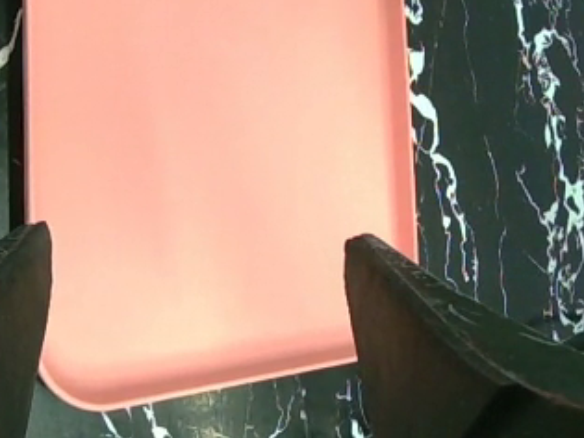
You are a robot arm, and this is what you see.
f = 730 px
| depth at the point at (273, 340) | 36.2 cm |
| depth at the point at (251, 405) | 35.7 cm |
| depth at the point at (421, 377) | 10.4 cm |
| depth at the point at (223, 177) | 34.4 cm |
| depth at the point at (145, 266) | 31.7 cm |
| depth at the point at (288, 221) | 36.9 cm |
